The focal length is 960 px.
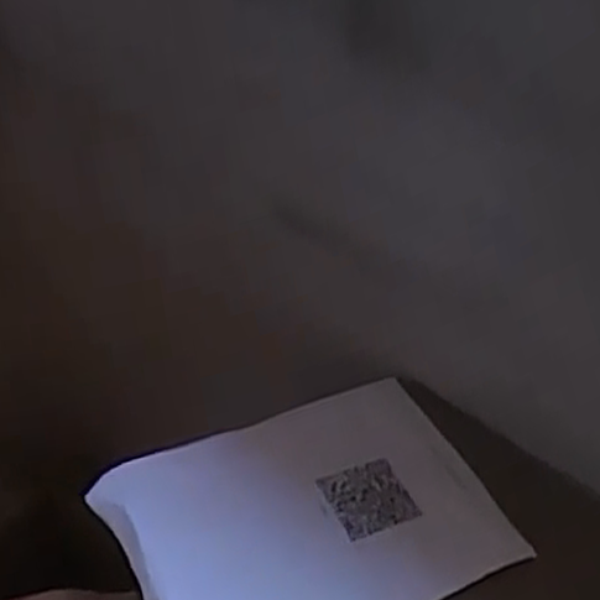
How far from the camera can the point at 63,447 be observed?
1.700 m

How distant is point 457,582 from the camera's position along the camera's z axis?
69.4 cm

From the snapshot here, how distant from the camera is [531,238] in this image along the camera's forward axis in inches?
34.01

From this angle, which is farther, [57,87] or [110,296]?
[110,296]

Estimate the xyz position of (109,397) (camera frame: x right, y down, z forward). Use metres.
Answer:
(-0.331, 0.170, 1.660)

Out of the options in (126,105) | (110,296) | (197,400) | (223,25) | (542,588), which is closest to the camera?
(542,588)

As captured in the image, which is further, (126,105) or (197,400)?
(197,400)

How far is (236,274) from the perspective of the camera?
1.487 meters

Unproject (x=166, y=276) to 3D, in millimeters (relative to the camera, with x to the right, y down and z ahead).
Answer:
(-201, -34, 1449)

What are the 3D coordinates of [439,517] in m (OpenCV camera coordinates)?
(0.109, 0.170, 0.741)

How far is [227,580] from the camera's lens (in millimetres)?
661

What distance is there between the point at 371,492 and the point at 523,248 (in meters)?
0.266

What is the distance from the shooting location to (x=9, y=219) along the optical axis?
4.044 feet

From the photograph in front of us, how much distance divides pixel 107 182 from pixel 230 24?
0.371 m

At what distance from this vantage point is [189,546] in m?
0.677

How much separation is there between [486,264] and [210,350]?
878 mm

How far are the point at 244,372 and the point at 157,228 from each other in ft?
1.441

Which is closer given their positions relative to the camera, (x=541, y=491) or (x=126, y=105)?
(x=541, y=491)

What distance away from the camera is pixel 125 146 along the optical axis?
111.3 centimetres

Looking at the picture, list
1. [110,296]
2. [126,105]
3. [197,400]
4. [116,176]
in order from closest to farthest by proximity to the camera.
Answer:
[126,105] < [116,176] < [110,296] < [197,400]

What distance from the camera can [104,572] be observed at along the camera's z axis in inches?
44.88

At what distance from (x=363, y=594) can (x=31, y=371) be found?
101.1 cm

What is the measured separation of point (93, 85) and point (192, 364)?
78.2 centimetres
